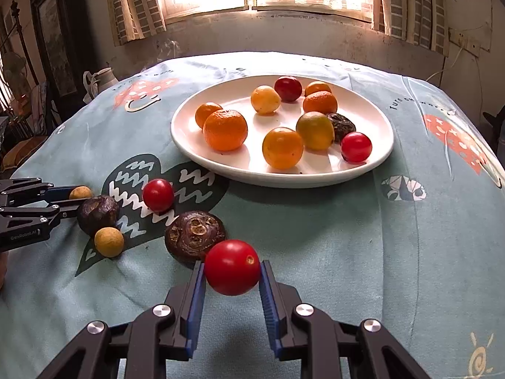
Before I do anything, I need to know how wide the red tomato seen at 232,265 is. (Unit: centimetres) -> Best guess: 2.9 centimetres.
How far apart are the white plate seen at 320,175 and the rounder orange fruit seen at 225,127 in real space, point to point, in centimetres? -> I get 10.5 centimetres.
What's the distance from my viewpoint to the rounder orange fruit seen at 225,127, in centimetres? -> The depth is 20.8 centimetres.
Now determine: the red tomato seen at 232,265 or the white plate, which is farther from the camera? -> Looks like the white plate.
